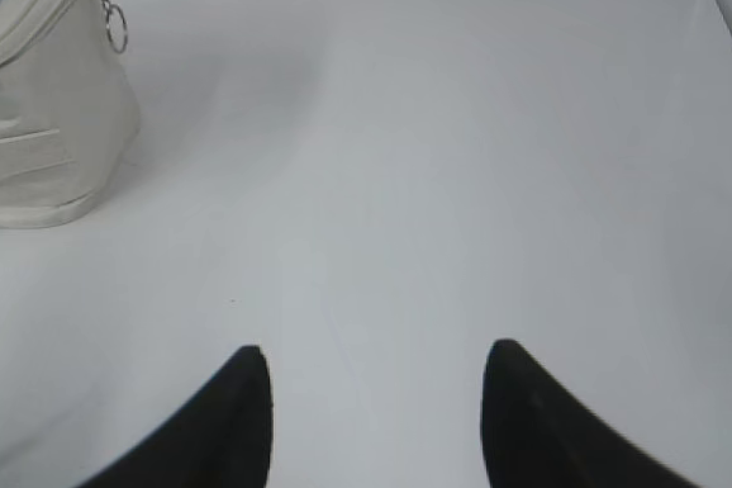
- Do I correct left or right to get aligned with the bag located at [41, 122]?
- left
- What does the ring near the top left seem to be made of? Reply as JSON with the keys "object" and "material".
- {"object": "ring", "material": "metal"}
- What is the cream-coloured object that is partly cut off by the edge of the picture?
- It looks like a soft fabric bag or pouch.
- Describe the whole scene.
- A mostly empty, pale surface fills the view, seen from above. Part of a cream-coloured item with stitched seams and a small ring sits in the upper left corner. Two dark gripper fingers reach in from the bottom, with nothing held between them.
